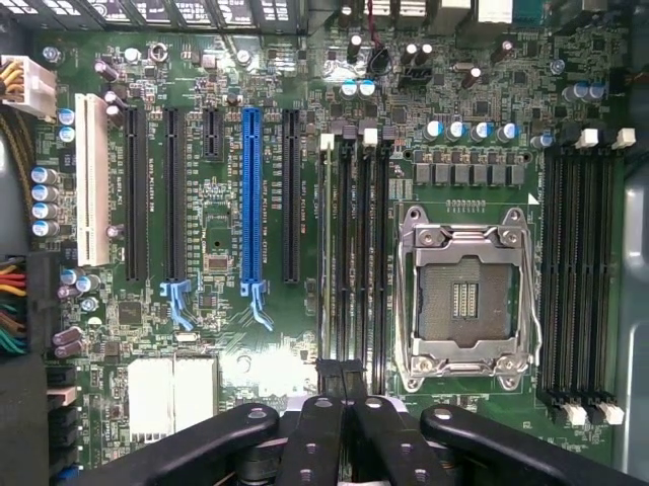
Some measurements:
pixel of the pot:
pot not found
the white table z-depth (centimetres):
not in view
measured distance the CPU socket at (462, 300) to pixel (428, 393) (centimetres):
5.6
